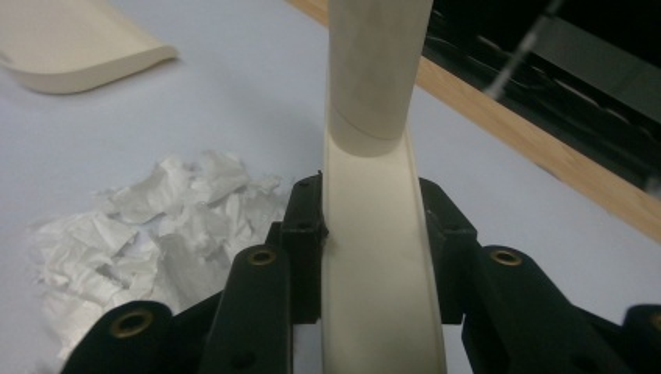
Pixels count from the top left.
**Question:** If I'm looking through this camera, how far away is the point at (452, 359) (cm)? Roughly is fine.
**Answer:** 18 centimeters

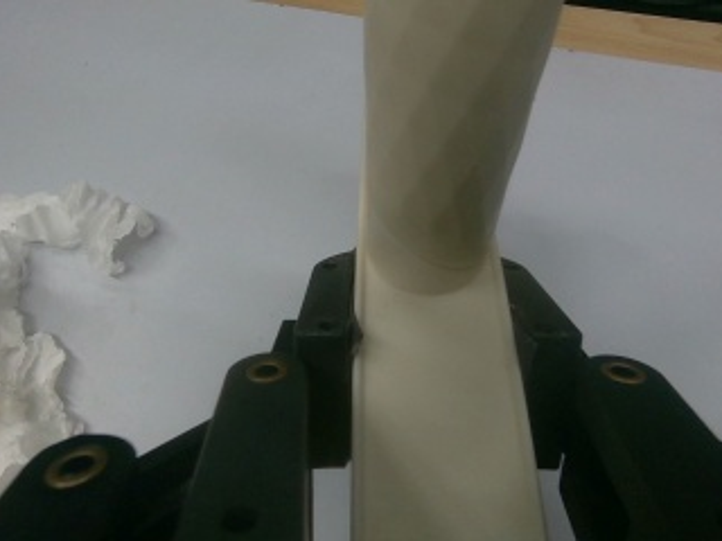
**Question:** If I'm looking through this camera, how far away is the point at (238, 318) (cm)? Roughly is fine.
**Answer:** 19 centimeters

